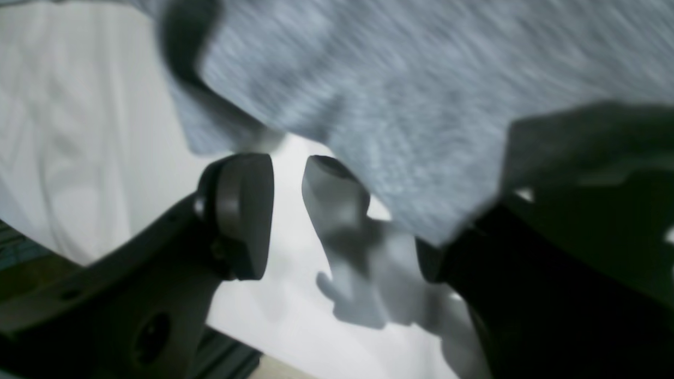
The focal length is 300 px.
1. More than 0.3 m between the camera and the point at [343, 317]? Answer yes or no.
no
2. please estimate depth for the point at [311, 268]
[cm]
17.9 cm
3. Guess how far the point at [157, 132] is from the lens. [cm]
20.9 cm
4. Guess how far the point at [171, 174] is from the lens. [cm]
21.4 cm
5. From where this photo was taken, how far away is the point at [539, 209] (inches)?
4.1 in
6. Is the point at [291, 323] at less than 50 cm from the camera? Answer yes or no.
yes
